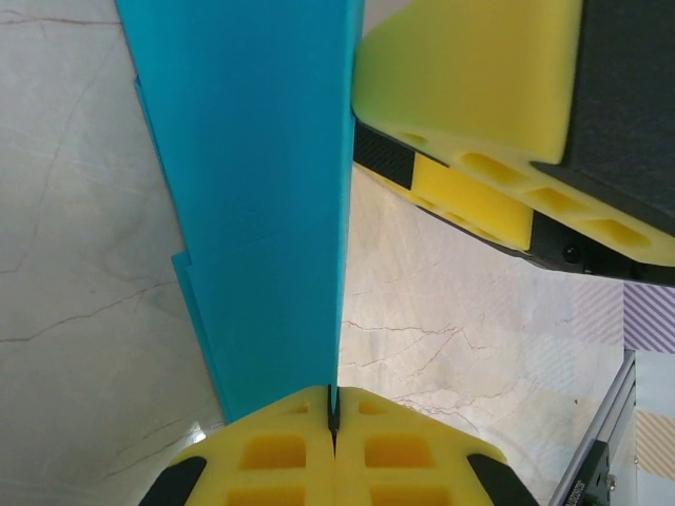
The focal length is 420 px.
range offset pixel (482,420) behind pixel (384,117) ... 0.131 meters.
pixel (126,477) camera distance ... 0.083 meters.
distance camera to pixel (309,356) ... 0.099 meters.
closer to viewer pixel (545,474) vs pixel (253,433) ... Pixel (253,433).
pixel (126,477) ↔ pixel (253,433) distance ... 0.035 meters.
